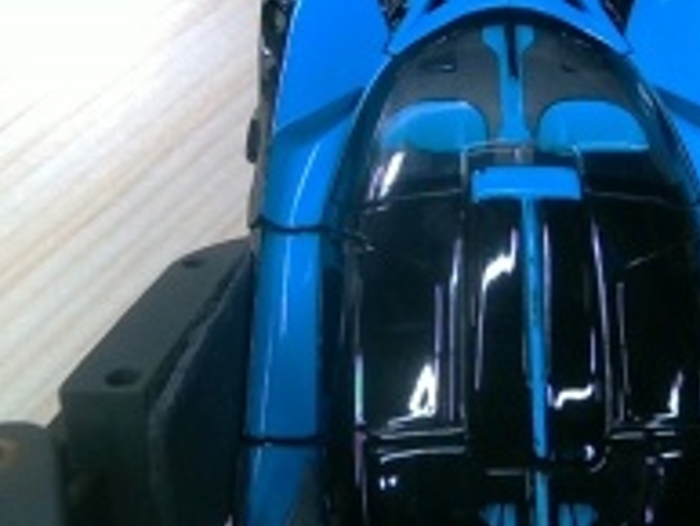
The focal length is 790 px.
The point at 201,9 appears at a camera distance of 22.6 cm.
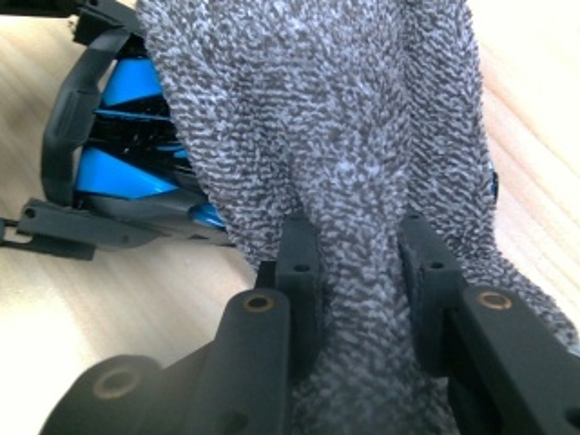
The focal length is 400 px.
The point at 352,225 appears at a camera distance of 8.7 cm.
